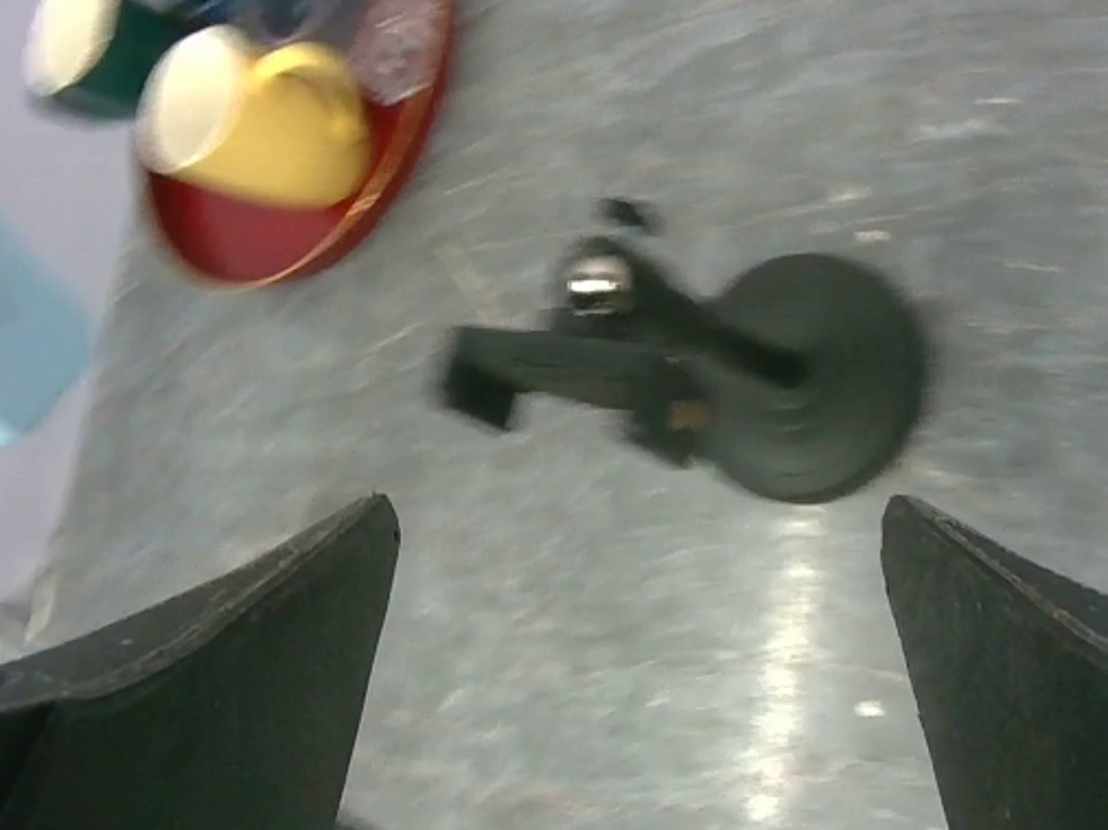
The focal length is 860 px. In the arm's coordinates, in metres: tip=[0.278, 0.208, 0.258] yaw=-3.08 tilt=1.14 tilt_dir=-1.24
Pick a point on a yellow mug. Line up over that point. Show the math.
Yellow mug: at (237, 119)
Spot straight below the gripper: (935, 544)
Gap right in the picture ≈ -0.322 m
Gap up in the picture ≈ 0.227 m
Picture right, in the arm's axes = (cos(yaw), sin(yaw)) = (cos(-3.08), sin(-3.08)) = (-0.998, -0.062)
Picture up, in the arm's axes = (-sin(yaw), cos(yaw)) = (0.062, -0.998)
Move = gap right × picture right + gap up × picture up = -0.322 × (-0.998, -0.062) + 0.227 × (0.062, -0.998) = (0.335, -0.207) m
New position = tip + move = (0.278, 0.208) + (0.335, -0.207) = (0.613, 0.001) m
Length of the move = √(0.335² + (-0.207)²) = 0.394 m
Lined up already (within 0.02 m)? 0.394 ≥ 0.02, so no
